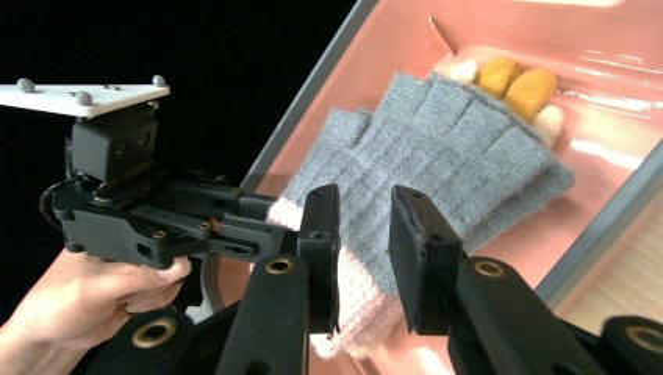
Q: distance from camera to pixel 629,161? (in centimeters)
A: 17.0cm or so.
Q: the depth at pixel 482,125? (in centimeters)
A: It's roughly 17.1cm from the lens.
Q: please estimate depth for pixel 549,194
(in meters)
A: It's 0.158m away.
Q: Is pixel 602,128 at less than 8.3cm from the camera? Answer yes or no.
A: No.
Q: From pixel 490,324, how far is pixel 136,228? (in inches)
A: Straight line: 6.9in.
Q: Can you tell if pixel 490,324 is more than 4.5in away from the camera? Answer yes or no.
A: No.
